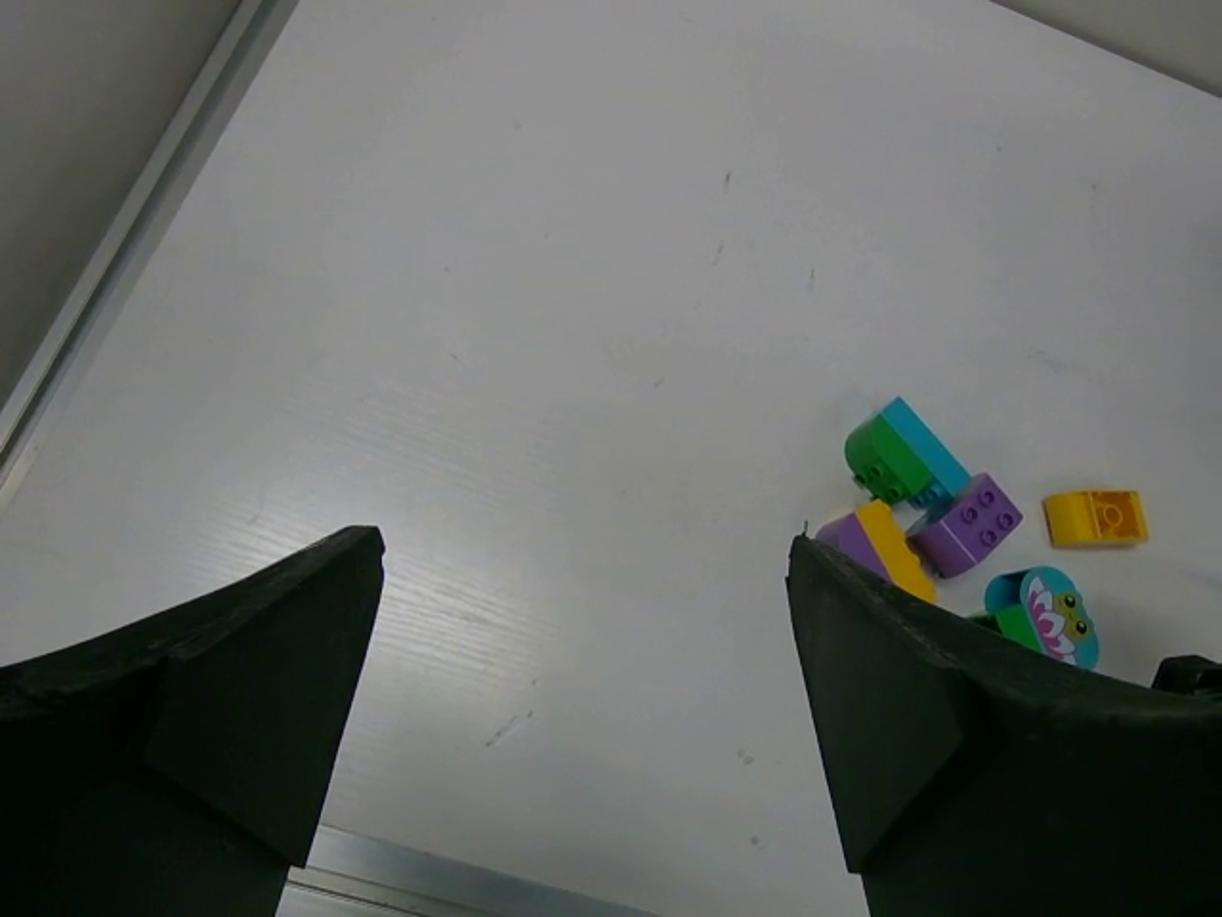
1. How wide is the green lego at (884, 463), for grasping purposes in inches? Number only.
2.0
